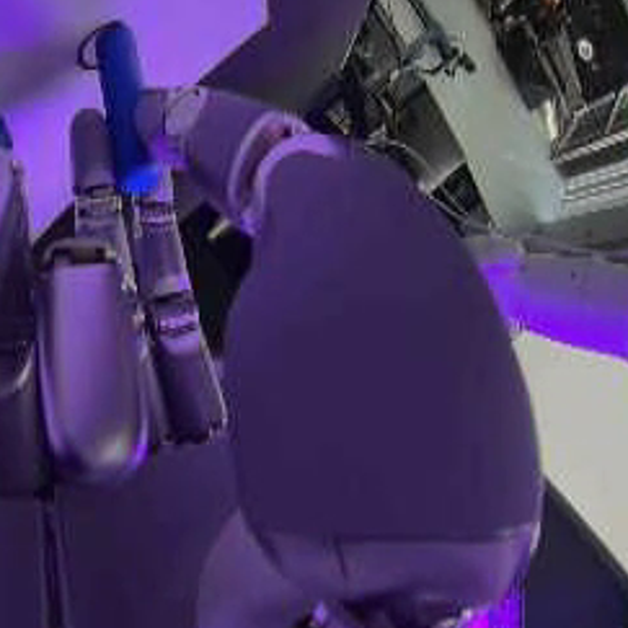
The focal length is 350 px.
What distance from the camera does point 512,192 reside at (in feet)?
8.455

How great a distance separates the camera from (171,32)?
0.128 m

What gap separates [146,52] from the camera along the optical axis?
0.124 metres

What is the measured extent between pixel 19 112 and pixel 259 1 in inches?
5.56

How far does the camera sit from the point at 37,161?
0.402ft

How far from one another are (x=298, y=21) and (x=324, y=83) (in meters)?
0.257

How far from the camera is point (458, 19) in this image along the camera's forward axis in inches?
86.88

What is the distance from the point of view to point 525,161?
247.7cm

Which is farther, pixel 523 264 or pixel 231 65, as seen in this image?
pixel 523 264

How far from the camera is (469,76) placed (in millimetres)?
2349

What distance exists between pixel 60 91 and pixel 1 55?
3.8 centimetres

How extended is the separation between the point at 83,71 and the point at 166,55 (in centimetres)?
5.2

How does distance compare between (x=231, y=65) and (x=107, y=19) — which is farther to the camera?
(x=231, y=65)

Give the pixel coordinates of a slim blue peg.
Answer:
(120, 107)

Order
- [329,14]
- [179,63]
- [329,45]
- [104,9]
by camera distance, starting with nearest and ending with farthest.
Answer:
[104,9], [179,63], [329,14], [329,45]

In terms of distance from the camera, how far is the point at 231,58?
199mm

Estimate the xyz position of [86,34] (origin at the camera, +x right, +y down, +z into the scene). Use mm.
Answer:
(-76, -76, 85)

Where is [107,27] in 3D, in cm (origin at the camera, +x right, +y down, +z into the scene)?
(-7.2, -8.2, 9.1)
